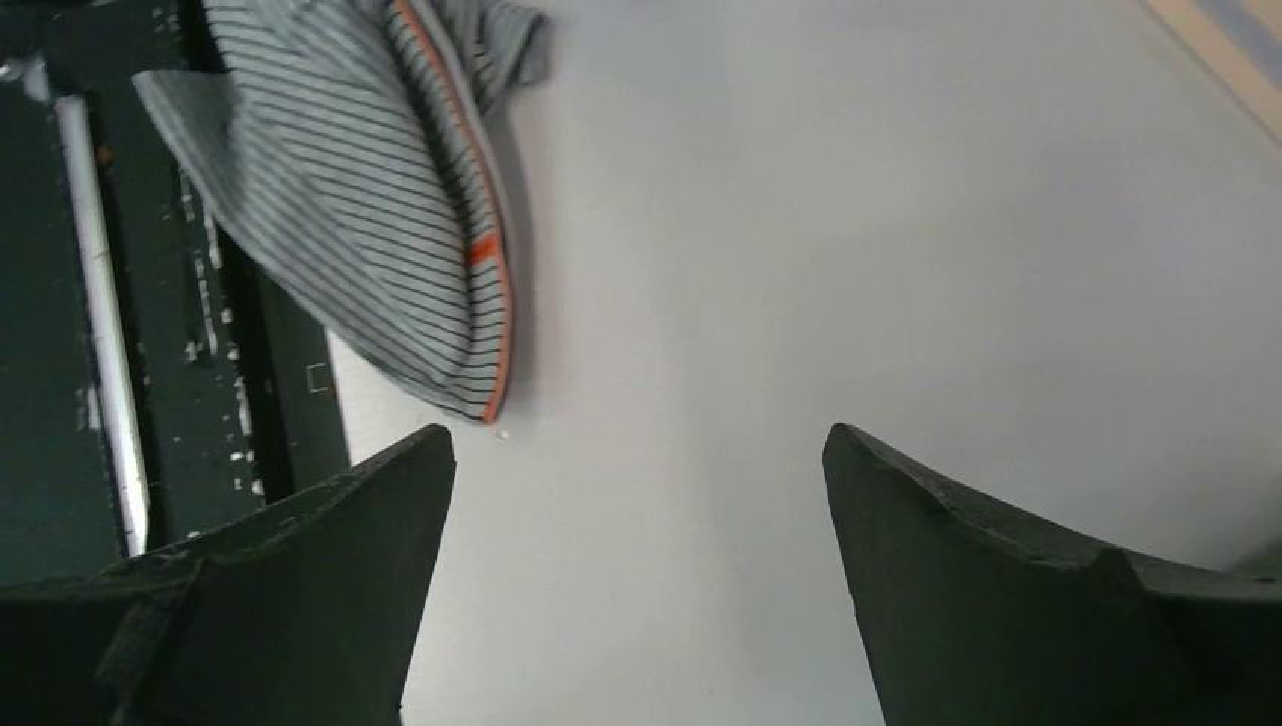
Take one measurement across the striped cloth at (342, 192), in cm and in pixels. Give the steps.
Physical span ≈ 15.0 cm
Edges: (185, 172), (506, 213)
Span in pixels = √((506 − 185)² + (213 − 172)²) = 324 px
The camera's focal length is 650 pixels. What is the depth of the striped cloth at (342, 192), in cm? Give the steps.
Depth = focal length × physical span ÷ span in pixels = 650 × 15.0 ÷ 324 = 30.1 cm
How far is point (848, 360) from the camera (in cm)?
31.8
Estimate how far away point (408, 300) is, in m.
0.291
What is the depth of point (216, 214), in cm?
30.0
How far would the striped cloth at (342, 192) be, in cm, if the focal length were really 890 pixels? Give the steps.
Depth = focal length × physical span ÷ span in pixels = 890 × 15.0 ÷ 324 = 41.2 cm
